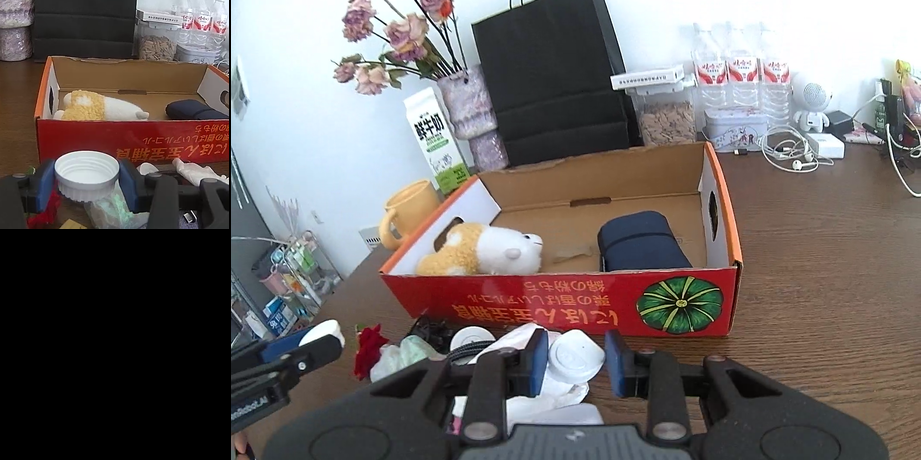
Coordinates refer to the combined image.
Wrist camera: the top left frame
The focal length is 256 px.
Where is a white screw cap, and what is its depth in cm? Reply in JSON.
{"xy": [85, 167], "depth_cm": 13.2}
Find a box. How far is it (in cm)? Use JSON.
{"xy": [157, 143], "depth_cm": 28.3}
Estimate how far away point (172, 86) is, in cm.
50.5
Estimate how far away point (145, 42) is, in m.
0.64
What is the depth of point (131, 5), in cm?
59.6
